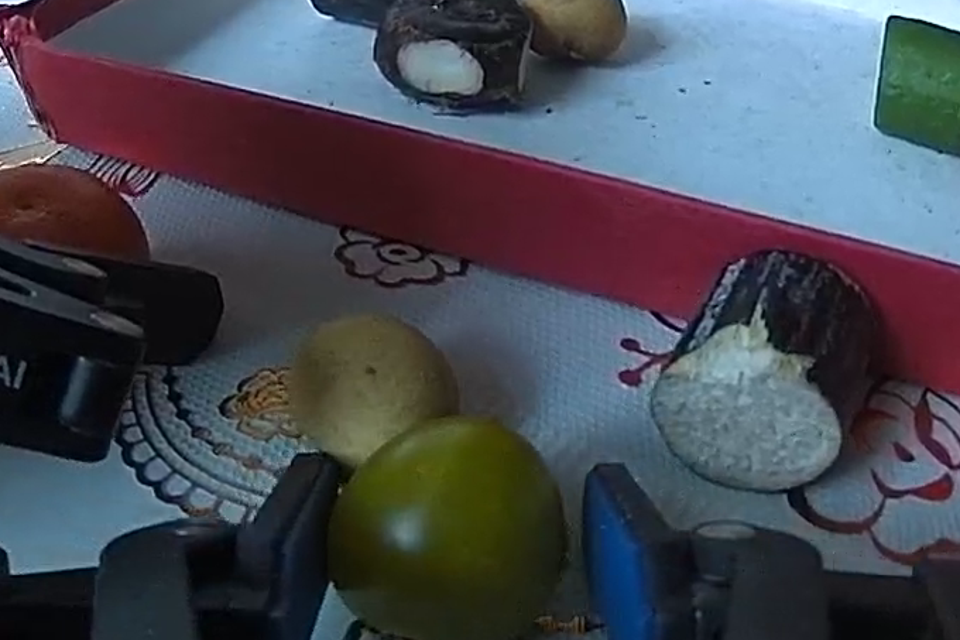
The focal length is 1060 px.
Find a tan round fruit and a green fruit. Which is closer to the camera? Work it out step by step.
Tan round fruit: at (364, 375), depth ≈ 16.9 cm
Green fruit: at (451, 520), depth ≈ 12.1 cm
Comparison: 12.1 < 16.9
Answer: green fruit
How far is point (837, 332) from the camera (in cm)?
16.8
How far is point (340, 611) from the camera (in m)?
0.15
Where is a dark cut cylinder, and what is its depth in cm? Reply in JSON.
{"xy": [757, 400], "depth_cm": 16.4}
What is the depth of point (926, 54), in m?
0.25
